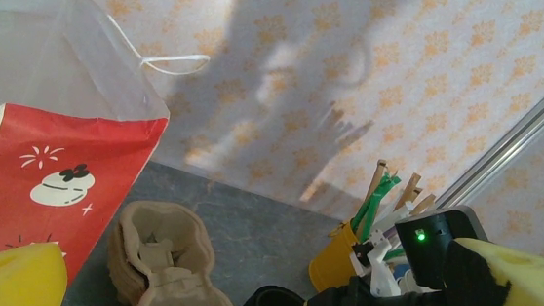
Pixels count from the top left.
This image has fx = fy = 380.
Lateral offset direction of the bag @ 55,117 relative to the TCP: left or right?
left
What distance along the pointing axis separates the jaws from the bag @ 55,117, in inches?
4.8
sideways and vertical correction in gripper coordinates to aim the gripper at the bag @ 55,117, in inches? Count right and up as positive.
-4.4, -0.8
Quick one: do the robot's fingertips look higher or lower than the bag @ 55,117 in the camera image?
lower
